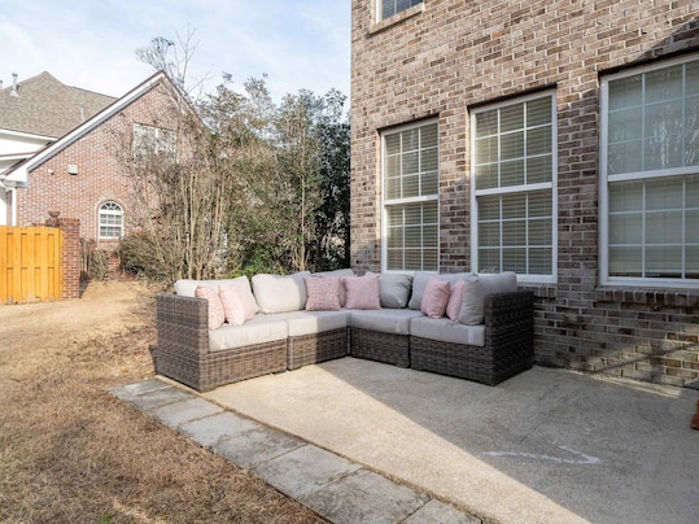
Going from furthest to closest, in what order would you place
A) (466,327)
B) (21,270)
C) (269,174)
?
(21,270) → (269,174) → (466,327)

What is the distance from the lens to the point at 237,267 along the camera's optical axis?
672 cm

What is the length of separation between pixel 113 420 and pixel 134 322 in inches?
149

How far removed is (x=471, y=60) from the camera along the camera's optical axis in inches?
191

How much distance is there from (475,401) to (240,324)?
7.07 ft

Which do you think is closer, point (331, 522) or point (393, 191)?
point (331, 522)

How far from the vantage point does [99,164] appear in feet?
45.8

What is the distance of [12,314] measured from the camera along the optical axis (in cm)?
757

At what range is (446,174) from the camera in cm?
512

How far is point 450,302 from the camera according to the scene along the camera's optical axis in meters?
4.21

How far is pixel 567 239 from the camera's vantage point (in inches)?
163

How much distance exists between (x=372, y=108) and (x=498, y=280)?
3.17 metres

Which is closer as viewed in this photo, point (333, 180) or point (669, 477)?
point (669, 477)

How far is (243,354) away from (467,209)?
2921 millimetres

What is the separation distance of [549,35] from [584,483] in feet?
13.4

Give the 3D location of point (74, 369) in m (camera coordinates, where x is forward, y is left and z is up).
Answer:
(4.33, 2.65, -1.03)

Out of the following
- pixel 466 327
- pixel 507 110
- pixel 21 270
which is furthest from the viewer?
pixel 21 270

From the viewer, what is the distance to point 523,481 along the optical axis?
6.91 ft

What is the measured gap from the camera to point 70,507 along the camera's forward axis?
78.7 inches

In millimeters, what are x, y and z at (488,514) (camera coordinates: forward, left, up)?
(1842, -598, -1083)

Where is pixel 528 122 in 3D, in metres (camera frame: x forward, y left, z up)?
(4.50, -1.91, 1.49)

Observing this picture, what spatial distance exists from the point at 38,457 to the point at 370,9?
6171mm

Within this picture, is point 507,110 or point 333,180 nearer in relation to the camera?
point 507,110
